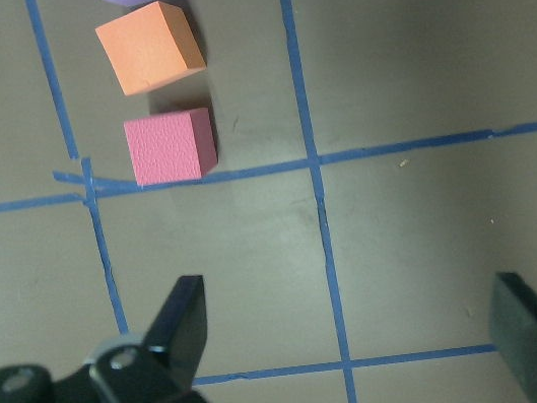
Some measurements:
Input: If you measured straight from the pinkish-red block near (171,144) to the orange block near (150,46) with a ruler, what would you get?
A. 84 mm B. 179 mm
Output: A.
Input: Tell me the width of the orange block near (150,46) in the real world.
A. 195 mm B. 76 mm C. 122 mm D. 47 mm
Output: B.
Input: Planning a pinch grasp on the pinkish-red block near (171,144): how wide is it?
A. 41 mm B. 143 mm C. 22 mm D. 76 mm
Output: D.
Input: Give me the depth of the pinkish-red block near (171,144).
A. 414 mm B. 1452 mm C. 775 mm D. 2719 mm
Output: A.
